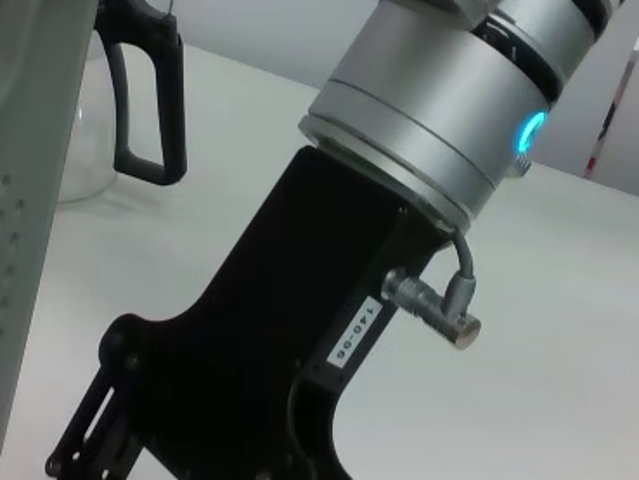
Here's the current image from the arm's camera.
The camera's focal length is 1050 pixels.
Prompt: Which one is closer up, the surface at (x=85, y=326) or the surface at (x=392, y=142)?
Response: the surface at (x=392, y=142)

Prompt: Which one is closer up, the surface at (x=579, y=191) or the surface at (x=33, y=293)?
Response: the surface at (x=33, y=293)

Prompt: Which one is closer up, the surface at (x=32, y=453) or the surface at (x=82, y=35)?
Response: the surface at (x=82, y=35)

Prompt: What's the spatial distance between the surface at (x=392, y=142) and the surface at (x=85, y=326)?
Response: 9.4 inches

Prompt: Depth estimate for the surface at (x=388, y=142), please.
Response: 10.5 inches

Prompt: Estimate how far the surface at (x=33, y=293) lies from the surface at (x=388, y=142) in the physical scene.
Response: 4.7 inches

